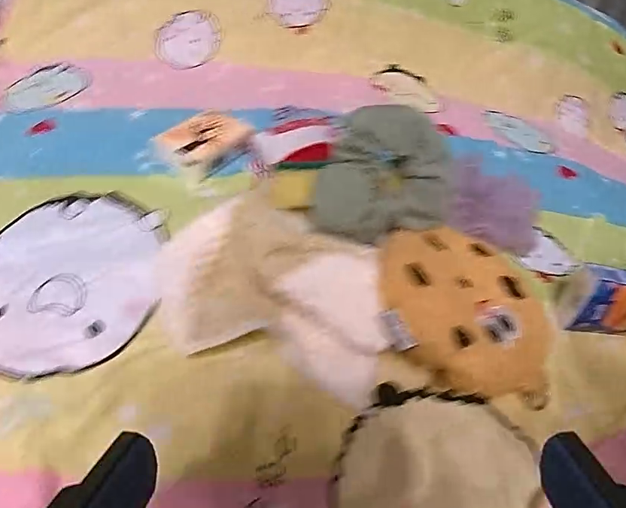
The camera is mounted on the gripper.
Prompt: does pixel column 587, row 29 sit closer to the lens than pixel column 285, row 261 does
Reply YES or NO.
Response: NO

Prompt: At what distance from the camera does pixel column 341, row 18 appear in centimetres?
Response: 53.4 cm

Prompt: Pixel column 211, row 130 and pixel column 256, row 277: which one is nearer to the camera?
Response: pixel column 256, row 277

